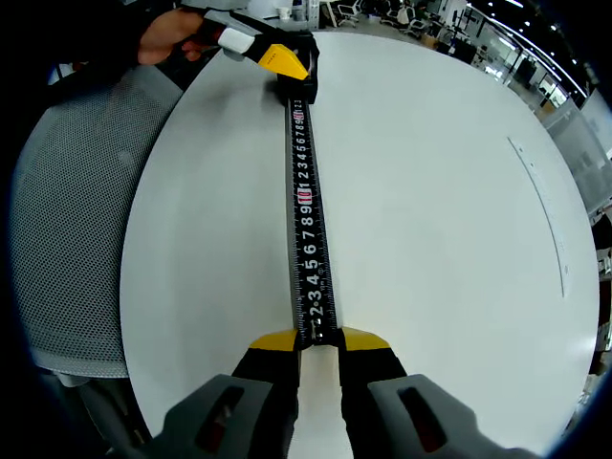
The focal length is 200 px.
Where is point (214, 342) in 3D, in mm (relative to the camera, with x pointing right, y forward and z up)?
(-73, 122, -80)

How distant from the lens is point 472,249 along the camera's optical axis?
0.472 feet

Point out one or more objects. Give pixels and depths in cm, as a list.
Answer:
- blade [304,211]: 13.7 cm

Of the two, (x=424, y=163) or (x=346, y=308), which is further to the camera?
(x=424, y=163)

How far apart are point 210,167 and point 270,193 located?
2.89 inches

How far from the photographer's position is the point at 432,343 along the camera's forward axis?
11.9 centimetres

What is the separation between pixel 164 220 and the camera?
155 mm

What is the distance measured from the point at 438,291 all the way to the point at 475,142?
22.6 cm

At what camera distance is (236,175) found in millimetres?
168

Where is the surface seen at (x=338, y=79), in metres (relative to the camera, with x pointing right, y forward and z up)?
(0.035, 0.227, 0.222)

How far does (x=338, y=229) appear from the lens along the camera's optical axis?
15.0cm

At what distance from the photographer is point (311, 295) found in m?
0.119

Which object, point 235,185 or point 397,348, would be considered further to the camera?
point 235,185

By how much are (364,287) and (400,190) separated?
89 millimetres

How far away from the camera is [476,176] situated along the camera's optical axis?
172 millimetres

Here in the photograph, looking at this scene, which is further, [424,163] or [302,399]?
[424,163]

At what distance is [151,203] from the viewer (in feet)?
0.532

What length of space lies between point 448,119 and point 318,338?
12.18 inches
